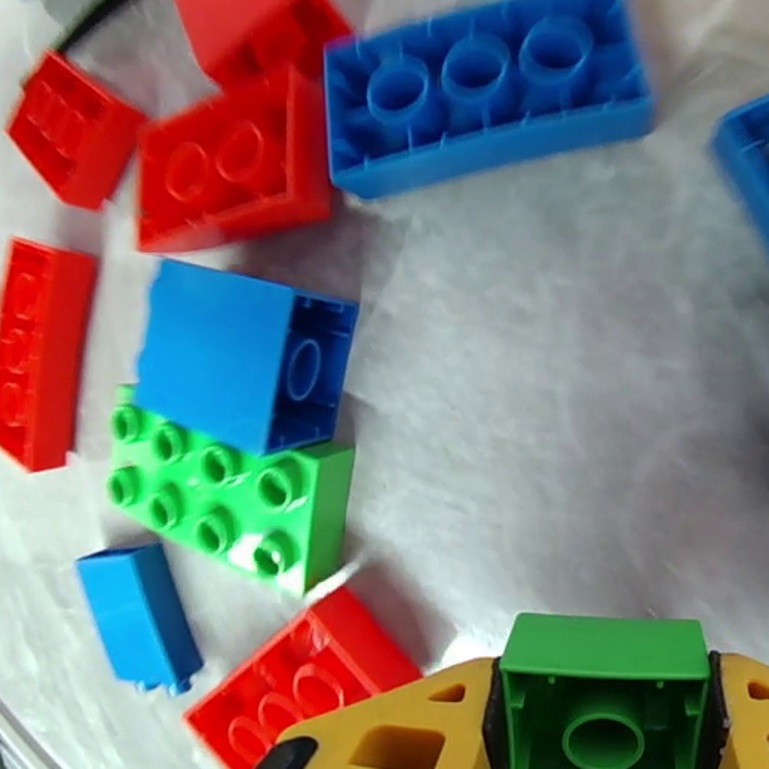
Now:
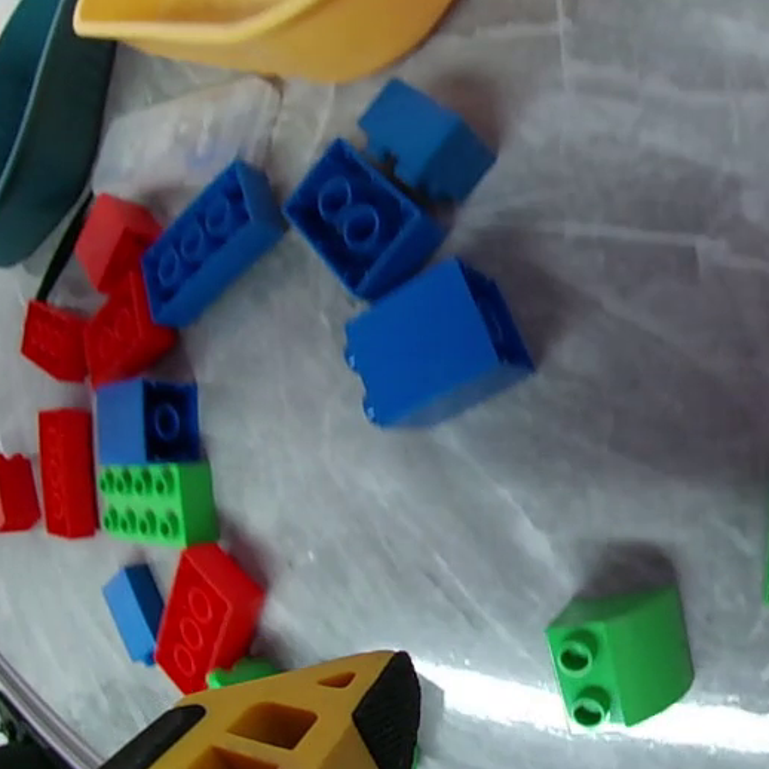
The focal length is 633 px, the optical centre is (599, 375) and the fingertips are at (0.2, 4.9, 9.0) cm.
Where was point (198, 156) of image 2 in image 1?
out of view
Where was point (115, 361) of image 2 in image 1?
[206, 213]
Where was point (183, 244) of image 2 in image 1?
[448, 69]
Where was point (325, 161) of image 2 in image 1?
out of view
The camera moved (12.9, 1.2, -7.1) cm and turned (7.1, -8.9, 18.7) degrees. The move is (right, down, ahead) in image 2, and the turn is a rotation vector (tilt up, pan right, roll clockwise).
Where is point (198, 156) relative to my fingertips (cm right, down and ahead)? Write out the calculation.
In image 1: out of view, so can't triangulate
Depth ≈ 20.3 cm
Right of the camera ≈ -16.4 cm
Down from the camera ≈ -8.9 cm
From the fingertips = (right, down, depth) - fingertips = (-16.4, -8.9, 20.3) - (0.2, 4.9, 9.0) = (-16.6, -13.8, 11.3) cm
Is that point where the fingertips would close? no
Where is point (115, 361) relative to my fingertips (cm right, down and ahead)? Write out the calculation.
In image 1: (206, 213)
Lens distortion: too large to triangulate
Depth ≈ 19.8 cm
Right of the camera ≈ -20.0 cm
Down from the camera ≈ -0.6 cm
From the fingertips = (right, down, depth) - fingertips = (-20.0, -0.6, 19.8) - (0.2, 4.9, 9.0) = (-20.2, -5.5, 10.8) cm
Is that point where the fingertips would close? no
